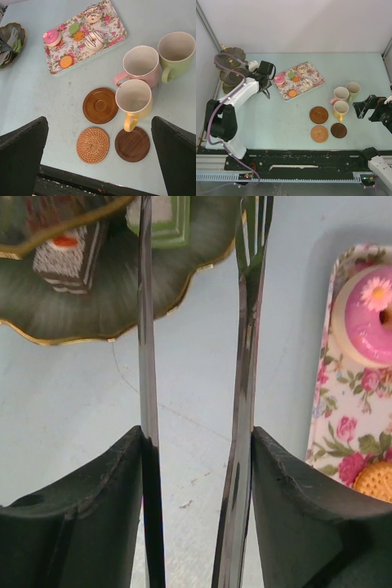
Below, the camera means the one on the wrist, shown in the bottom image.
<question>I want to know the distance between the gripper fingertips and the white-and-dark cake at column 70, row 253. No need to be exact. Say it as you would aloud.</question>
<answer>Thirteen centimetres</answer>
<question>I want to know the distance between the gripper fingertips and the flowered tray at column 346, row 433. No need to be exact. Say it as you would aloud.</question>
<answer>Seventeen centimetres</answer>
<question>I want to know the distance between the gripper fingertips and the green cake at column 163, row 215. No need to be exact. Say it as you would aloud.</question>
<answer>Twelve centimetres</answer>
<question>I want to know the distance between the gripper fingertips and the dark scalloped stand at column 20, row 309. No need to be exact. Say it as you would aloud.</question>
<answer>Fifteen centimetres</answer>
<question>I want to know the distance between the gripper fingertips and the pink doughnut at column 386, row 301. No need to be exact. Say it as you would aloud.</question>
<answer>Sixteen centimetres</answer>
